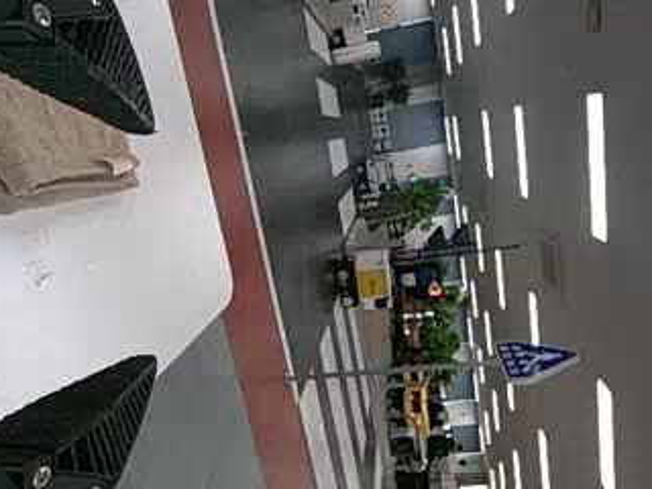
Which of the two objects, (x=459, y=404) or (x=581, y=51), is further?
(x=459, y=404)

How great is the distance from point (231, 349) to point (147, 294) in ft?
7.301

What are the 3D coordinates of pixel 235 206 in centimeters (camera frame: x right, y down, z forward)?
(-59.8, -24.9, 292.6)

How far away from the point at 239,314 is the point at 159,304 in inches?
92.93

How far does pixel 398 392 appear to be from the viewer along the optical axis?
8.323 meters

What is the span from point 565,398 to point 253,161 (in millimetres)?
5017

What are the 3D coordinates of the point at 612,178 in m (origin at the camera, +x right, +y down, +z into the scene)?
(2.327, -0.539, 3.544)

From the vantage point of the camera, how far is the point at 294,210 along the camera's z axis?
4.437 m

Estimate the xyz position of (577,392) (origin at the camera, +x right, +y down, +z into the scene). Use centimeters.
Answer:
(295.5, 173.6, 513.4)

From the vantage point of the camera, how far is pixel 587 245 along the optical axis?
4.261 metres

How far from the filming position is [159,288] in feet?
1.579

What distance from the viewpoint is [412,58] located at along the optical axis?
13611 millimetres

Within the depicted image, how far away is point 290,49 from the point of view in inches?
203.58

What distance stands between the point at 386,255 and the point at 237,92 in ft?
10.525

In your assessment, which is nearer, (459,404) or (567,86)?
(567,86)

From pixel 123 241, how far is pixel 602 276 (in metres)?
4.538

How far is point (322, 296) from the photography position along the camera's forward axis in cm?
508.9

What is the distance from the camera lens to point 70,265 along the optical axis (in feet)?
1.187

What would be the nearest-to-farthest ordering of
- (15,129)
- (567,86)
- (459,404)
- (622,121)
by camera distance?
(15,129), (622,121), (567,86), (459,404)

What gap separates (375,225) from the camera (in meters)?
9.314

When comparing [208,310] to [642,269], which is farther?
[642,269]

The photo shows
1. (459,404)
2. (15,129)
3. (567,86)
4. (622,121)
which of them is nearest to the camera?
(15,129)

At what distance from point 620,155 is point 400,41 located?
1158.8 cm
